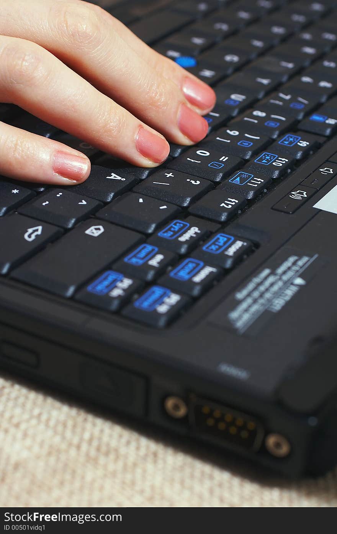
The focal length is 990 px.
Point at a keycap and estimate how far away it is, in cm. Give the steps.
Location: (77, 257)
Edges: (21, 281), (135, 232)
Size in pixels = √((135 - 21)² + (281 - 232)²) = 124 px
Real size ≈ 3.0 cm
Depth = focal length × real size / size in pixels = 990 × 3.0 / 124 = 24.0 cm
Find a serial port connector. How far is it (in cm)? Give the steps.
Location: (224, 424)
Edges: (188, 408), (262, 440)
Size in pixels = √((262 - 188)² + (440 - 408)²) = 81 px
Real size ≈ 1.7 cm
Depth = focal length × real size / size in pixels = 990 × 1.7 / 81 = 20.8 cm
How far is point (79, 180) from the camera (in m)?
0.268
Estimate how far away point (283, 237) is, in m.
0.253
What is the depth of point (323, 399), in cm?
20.7
